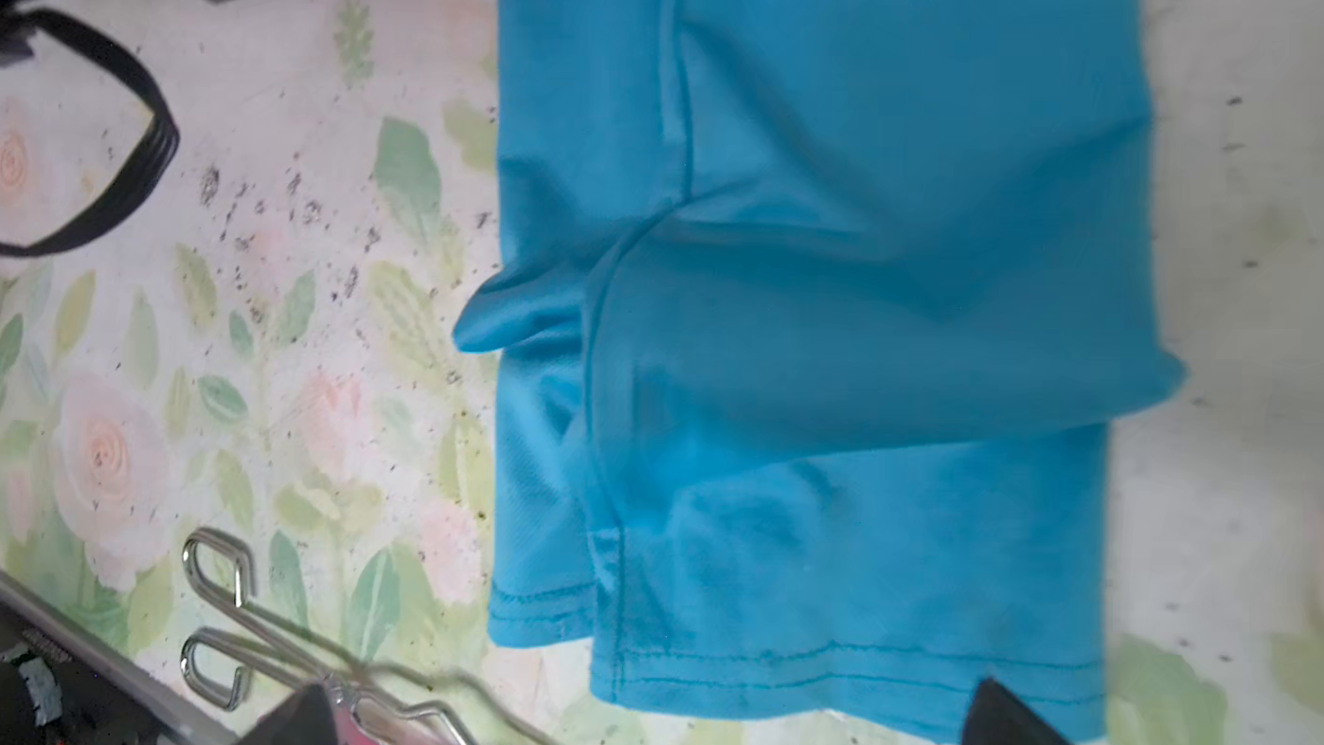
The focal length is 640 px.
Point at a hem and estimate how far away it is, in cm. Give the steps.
Pixel: (838, 659)
Edges: (592, 678), (1104, 704)
Span in the image = sqrt((1104 - 592)^2 + (704 - 678)^2) = 513 px
True span: about 13.6 cm
Depth = focal length * true span / span in the image = 640 * 13.6 / 513 = 17.0 cm
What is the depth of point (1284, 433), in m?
0.148
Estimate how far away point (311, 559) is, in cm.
28.2
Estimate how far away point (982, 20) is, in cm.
16.2
